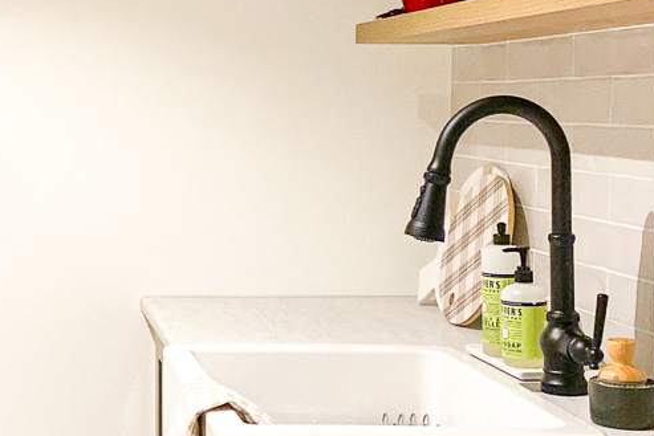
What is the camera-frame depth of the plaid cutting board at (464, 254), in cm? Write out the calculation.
Opposite edges: (499, 167), (450, 323)
Physical span across the line of sight ≈ 31.5 cm
Span in the image = √((499 - 450)² + (323 - 167)²) = 164 px
Focal length ≈ 1400 px
Distance from the camera = focal length · physical span / span in the image = 1400 · 31.5 / 164 = 268.9 cm
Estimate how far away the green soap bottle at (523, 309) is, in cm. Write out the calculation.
Opposite edges: (523, 248), (523, 369)
Physical span across the line of sight ≈ 18.7 cm
Span in the image = 369 - 248 = 121 px
Distance from the camera = focal length · physical span / span in the image = 1400 · 18.7 / 121 = 216.4 cm
